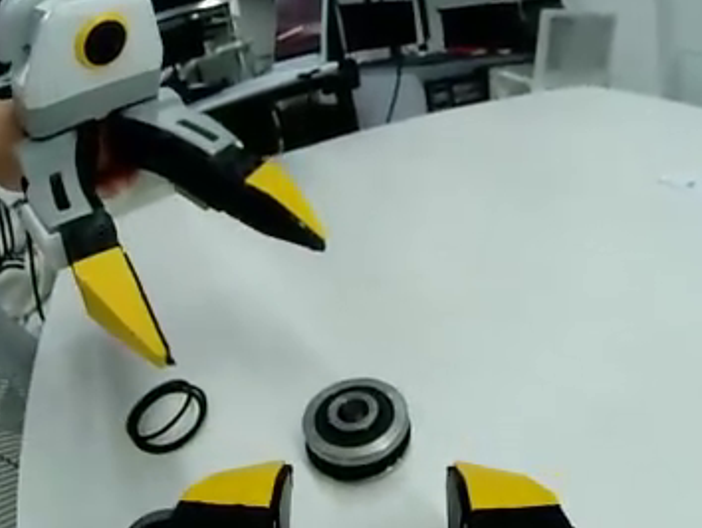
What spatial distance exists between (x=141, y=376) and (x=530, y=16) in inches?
101.23

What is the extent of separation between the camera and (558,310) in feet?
0.70

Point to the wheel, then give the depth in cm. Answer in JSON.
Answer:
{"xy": [359, 427], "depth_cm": 14.8}

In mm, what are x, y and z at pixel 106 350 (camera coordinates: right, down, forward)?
(-169, 60, 251)

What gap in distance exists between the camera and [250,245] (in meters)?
0.35

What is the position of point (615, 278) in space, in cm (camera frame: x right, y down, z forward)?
(16.5, 1.0, 22.6)

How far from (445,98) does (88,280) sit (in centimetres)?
213.2

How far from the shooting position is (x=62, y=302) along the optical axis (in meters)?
0.33

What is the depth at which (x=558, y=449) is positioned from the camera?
14.1 cm

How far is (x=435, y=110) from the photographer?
2007mm

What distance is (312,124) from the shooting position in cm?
256.5

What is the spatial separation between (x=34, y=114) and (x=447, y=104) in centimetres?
211.8

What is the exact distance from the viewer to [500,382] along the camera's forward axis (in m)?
0.18

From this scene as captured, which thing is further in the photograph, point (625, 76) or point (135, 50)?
point (625, 76)

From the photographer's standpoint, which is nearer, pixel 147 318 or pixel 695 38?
pixel 147 318

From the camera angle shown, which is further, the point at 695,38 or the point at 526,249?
the point at 695,38

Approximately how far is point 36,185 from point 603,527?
26.6 centimetres

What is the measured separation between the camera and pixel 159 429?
0.18 m
